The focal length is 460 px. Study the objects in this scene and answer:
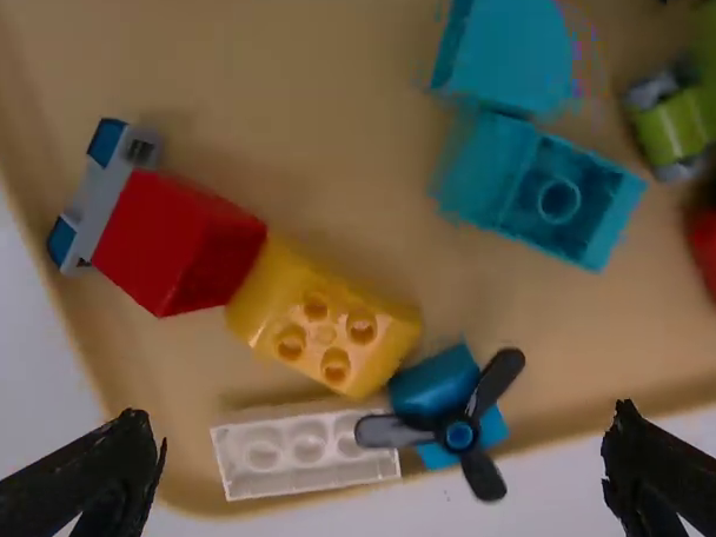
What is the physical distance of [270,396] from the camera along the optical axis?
0.173 meters

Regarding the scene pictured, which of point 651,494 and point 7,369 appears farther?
point 7,369

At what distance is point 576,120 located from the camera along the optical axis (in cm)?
15.1

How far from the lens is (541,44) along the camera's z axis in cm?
11.7

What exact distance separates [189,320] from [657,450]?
0.141 metres

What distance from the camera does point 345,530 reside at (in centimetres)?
19.5

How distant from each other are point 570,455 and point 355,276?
0.403 feet

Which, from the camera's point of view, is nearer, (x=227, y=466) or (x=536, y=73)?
(x=536, y=73)

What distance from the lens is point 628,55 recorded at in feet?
0.479

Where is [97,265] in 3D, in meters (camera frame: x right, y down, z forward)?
(-0.077, -0.001, 0.138)

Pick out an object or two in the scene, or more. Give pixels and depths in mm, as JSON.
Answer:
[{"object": "white studded block", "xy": [300, 455], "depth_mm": 170}, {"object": "red block", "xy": [178, 245], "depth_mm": 128}, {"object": "yellow four-studded block", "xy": [324, 326], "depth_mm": 146}, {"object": "dark three-bladed propeller", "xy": [458, 432], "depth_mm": 151}]

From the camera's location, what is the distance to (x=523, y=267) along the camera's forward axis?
0.163m

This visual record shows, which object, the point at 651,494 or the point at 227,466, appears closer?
the point at 651,494

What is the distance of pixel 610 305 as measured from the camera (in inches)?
6.62

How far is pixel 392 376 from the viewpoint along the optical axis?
170mm

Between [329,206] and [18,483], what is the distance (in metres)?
0.111

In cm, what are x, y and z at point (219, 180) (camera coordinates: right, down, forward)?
(-4.5, -2.9, 15.3)

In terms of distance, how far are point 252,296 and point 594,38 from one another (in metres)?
0.137
